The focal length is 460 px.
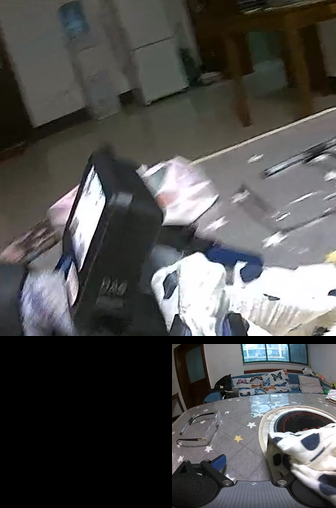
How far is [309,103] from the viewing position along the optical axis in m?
2.445

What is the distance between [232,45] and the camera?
9.913 ft

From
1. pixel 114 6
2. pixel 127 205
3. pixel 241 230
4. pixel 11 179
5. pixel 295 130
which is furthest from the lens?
pixel 114 6

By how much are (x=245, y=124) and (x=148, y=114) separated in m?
1.373

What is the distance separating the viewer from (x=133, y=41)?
4544 mm

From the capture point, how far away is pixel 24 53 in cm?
456.2

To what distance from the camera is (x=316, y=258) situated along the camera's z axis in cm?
40.5

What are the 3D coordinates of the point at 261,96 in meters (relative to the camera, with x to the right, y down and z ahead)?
(0.762, -0.598, 3.688)

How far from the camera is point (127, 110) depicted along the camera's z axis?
480.4cm

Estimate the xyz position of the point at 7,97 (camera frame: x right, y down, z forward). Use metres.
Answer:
(-1.700, -0.767, 4.612)

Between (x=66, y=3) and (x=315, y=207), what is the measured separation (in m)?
4.623

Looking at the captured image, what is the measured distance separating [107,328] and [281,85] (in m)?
3.834

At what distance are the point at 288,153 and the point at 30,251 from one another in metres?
0.398

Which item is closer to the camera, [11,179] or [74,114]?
[11,179]

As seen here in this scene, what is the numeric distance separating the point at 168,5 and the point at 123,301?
4998 mm

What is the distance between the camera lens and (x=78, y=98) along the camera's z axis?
4841 millimetres

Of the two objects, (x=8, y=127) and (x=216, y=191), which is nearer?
(x=216, y=191)

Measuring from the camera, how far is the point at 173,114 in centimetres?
406.3

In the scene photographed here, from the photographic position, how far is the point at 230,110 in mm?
3573

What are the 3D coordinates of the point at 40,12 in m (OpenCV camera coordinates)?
(-1.356, -1.653, 4.505)

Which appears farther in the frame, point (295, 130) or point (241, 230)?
point (295, 130)

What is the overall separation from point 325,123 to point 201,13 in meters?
4.406

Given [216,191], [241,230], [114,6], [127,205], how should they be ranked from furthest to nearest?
[114,6] → [216,191] → [241,230] → [127,205]
